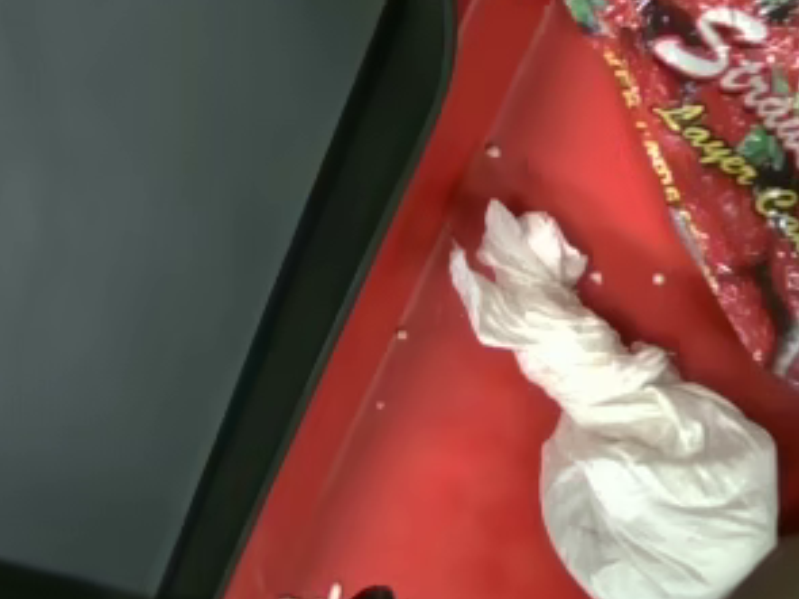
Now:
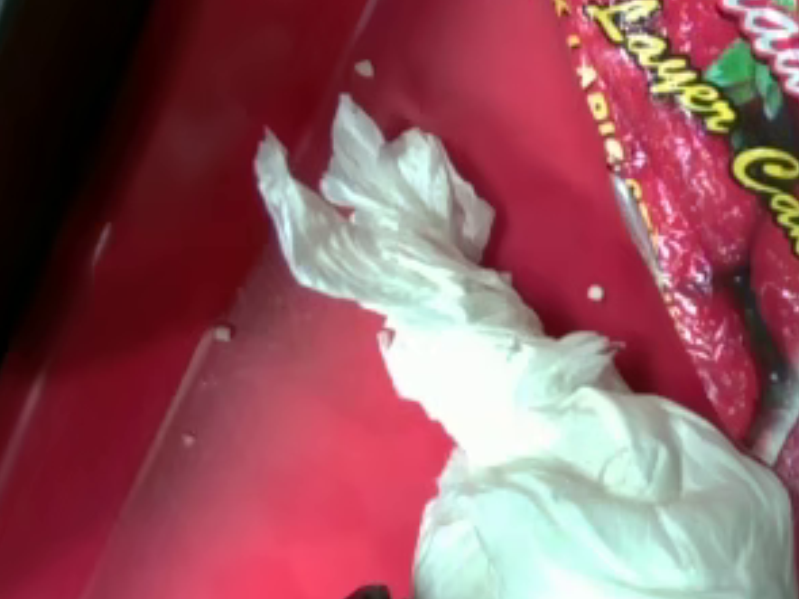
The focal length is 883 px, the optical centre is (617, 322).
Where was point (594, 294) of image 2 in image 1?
[657, 280]
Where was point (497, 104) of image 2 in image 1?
[586, 166]
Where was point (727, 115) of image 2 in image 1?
[750, 173]
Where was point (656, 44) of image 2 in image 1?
[704, 133]
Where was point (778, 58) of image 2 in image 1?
[779, 128]
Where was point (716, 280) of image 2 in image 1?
[744, 272]
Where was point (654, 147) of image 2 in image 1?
[702, 195]
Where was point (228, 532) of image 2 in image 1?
[411, 460]
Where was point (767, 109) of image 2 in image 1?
[775, 165]
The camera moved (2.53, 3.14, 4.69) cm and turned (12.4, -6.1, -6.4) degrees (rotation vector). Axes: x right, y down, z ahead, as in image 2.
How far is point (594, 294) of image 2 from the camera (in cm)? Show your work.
Match in image 1: (657, 280)
Lens distortion: small
With the camera's turn undone = (657, 280) rotated by (-12.4, 6.1, 6.4) degrees = (747, 483)
Disparity in y = 483 − 294 = 189 px
Pixels from centre = 483 − 322 = 161 px
Depth = (focal length × move down − pixels from centre × move ahead) ÷ disparity = (883 × 3.14 − 161 × 4.69) ÷ 189 = (2772.62 − 755.09) ÷ 189 = 2017.53 ÷ 189 = 10.7 cm
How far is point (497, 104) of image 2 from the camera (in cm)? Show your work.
Match in image 1: (586, 166)
Lens distortion: small
With the camera's turn undone = (586, 166) rotated by (-12.4, 6.1, 6.4) degrees = (687, 361)
Disparity in y = 361 − 104 = 257 px
Pixels from centre = 361 − 322 = 39 px
Depth = (focal length × move down − pixels from centre × move ahead) ÷ disparity = (883 × 3.14 − 39 × 4.69) ÷ 257 = (2772.62 − 182.91) ÷ 257 = 2589.71 ÷ 257 = 10.1 cm
